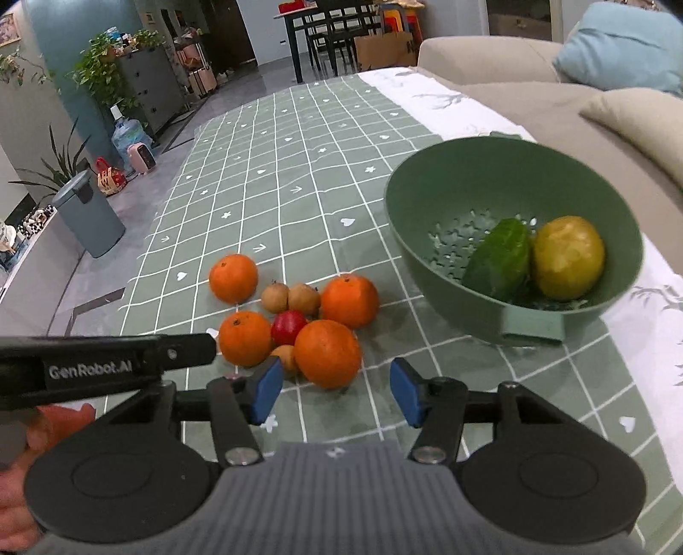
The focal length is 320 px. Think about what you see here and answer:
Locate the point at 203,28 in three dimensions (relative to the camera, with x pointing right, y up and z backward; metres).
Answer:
(-2.185, 4.260, -3.584)

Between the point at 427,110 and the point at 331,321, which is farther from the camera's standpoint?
the point at 427,110

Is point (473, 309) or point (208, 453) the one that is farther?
point (208, 453)

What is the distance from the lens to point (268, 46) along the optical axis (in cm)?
354.1

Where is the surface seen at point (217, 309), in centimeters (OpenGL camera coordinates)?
(-11.3, -2.0, -28.8)

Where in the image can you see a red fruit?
(289, 327)

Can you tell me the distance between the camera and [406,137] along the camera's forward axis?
0.435 meters

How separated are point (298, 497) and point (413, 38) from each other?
2.705 m

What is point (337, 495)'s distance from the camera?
45 millimetres

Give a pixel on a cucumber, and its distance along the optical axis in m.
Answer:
(497, 258), 0.169 m

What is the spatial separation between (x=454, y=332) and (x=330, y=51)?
10.254 ft

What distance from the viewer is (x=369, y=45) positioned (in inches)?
73.49

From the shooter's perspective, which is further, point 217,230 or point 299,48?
point 299,48

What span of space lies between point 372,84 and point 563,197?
2.062 ft

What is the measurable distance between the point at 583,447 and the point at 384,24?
3.016 m

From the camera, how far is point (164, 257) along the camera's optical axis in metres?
0.369

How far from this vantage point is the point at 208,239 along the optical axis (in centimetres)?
36.9

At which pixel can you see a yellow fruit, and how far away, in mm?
(567, 255), 179 mm

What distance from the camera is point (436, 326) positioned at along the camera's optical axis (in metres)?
0.228

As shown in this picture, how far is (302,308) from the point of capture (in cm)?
24.7
